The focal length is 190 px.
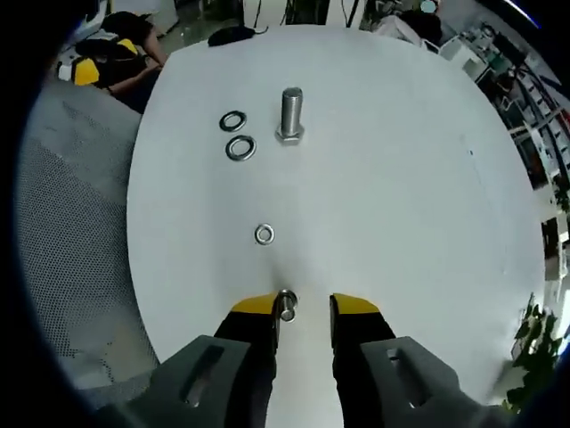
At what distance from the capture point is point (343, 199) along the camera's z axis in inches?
7.69

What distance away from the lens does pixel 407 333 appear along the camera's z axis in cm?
15.9

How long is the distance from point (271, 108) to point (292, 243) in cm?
17.8

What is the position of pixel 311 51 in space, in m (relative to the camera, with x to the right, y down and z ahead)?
(0.027, -0.330, 0.281)

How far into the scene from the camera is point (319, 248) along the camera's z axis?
0.180 m

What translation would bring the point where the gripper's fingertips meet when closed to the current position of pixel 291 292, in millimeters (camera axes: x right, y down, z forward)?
(-17, 20, 39)

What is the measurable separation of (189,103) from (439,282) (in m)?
0.438

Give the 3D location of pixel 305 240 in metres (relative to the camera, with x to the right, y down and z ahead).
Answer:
(0.008, 0.027, 0.181)

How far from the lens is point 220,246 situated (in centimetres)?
17.4

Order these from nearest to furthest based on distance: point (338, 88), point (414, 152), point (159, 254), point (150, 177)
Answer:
point (159, 254) → point (150, 177) → point (414, 152) → point (338, 88)

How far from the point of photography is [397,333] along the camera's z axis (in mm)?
159

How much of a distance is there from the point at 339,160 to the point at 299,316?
17.2cm

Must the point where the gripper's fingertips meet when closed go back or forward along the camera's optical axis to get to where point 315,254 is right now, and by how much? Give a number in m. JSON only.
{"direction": "forward", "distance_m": 0.051}

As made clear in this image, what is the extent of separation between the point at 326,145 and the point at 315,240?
11.1cm

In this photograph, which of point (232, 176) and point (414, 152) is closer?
point (232, 176)

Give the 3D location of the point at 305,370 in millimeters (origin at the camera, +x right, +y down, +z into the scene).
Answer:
(8, 164, 144)

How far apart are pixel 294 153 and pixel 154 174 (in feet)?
0.604

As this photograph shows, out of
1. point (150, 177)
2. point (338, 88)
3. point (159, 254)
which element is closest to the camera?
point (159, 254)

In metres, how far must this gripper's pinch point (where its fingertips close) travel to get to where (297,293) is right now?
0.047

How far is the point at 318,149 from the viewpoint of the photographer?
8.25 inches

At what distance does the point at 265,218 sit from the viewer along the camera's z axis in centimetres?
18.4

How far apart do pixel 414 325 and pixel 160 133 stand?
42.8cm

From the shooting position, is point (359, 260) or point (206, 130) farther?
point (206, 130)

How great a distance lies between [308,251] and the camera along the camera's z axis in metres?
0.178

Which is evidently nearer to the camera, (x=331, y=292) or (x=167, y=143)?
(x=331, y=292)

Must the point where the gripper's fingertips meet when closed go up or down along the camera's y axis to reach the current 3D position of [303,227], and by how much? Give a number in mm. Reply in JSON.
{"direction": "up", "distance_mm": 40}

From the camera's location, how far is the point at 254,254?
0.571 feet
